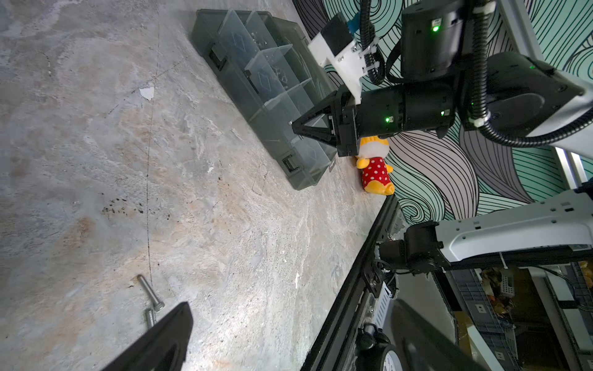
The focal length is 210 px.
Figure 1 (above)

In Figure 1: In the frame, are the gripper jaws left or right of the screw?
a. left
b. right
b

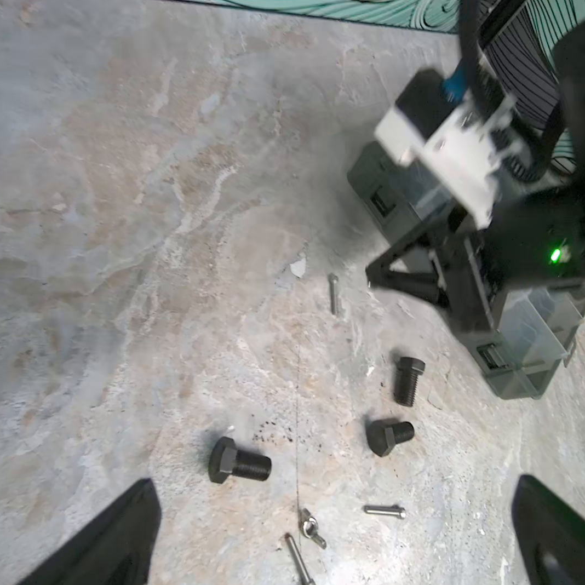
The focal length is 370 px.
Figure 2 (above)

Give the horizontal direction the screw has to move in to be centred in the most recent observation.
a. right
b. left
b

